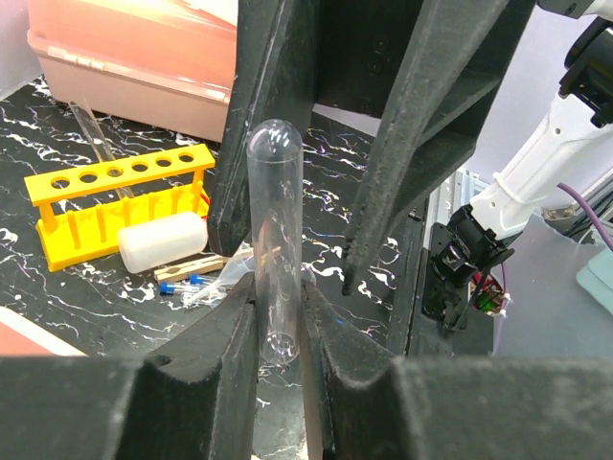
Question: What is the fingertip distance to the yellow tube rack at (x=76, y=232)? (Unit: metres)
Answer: 0.433 m

